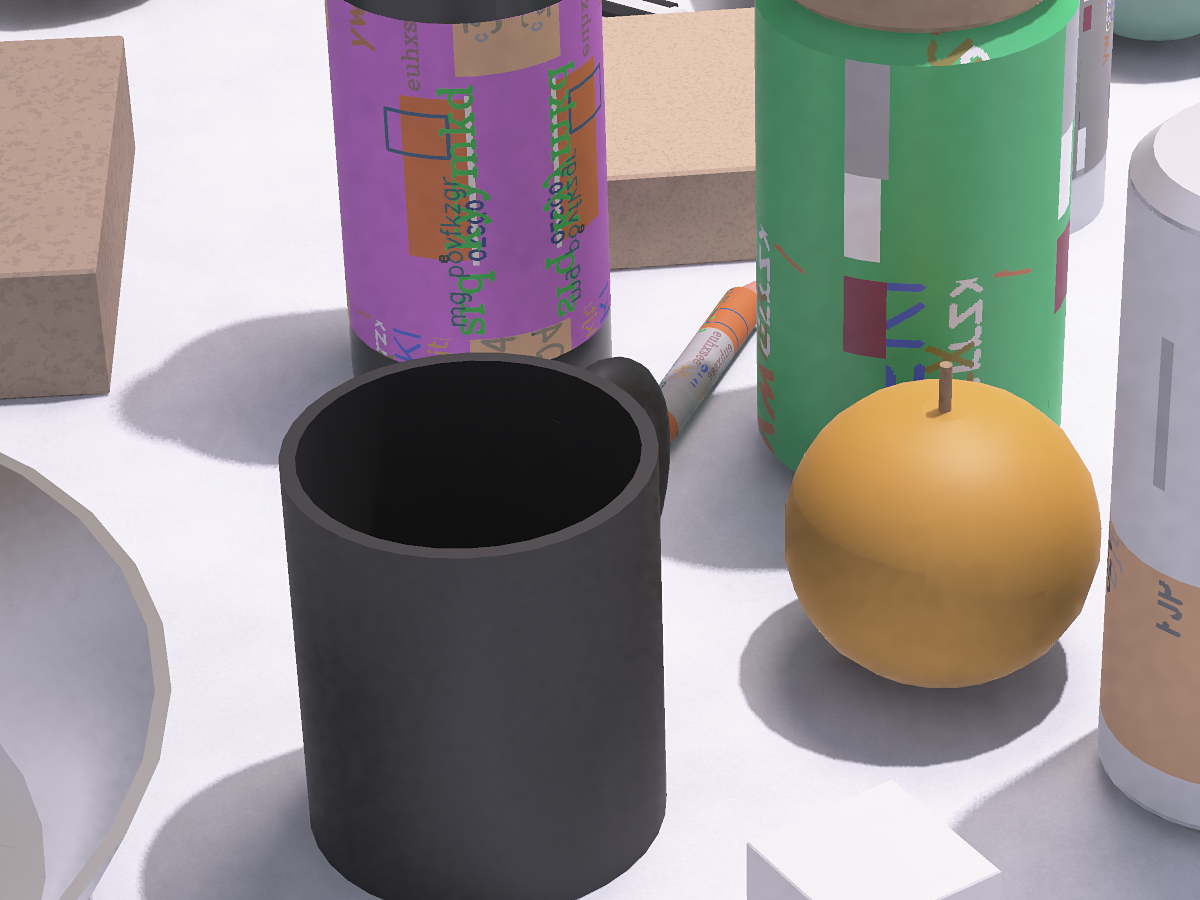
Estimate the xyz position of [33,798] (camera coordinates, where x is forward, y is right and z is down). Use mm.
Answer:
(720, -108, 67)

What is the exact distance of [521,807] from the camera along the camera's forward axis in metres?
0.681

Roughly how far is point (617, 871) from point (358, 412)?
0.322 ft

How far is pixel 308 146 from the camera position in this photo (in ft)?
3.113

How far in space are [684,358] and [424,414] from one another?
140 millimetres

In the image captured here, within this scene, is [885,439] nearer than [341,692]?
No

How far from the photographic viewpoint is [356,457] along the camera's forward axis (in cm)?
70.6

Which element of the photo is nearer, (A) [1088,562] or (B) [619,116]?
(A) [1088,562]

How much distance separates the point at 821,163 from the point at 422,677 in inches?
6.13

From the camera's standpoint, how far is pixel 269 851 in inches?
28.02

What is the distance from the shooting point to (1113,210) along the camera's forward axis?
2.984ft

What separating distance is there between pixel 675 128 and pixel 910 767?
223 millimetres

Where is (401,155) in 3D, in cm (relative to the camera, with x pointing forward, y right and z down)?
(80.1, -4.2, -6.3)

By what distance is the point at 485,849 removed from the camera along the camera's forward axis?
68.5cm

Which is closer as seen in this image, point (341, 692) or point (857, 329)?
point (341, 692)

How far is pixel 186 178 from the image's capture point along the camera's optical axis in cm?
93.7

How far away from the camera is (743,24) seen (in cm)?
94.3
